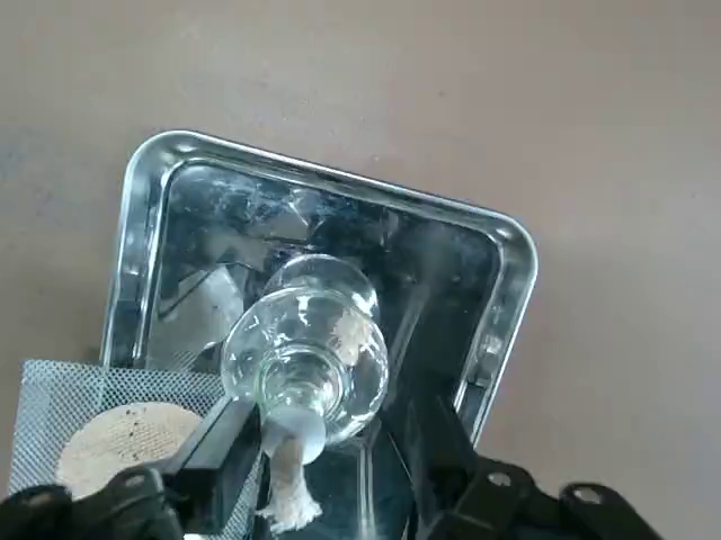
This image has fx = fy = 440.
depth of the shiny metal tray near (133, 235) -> 22.2 cm
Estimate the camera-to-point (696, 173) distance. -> 23.1 cm
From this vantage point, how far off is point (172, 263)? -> 23.3 cm
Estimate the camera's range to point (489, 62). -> 21.6 cm
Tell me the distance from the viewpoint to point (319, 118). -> 22.0 cm
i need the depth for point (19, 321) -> 23.9 cm
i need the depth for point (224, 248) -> 23.2 cm
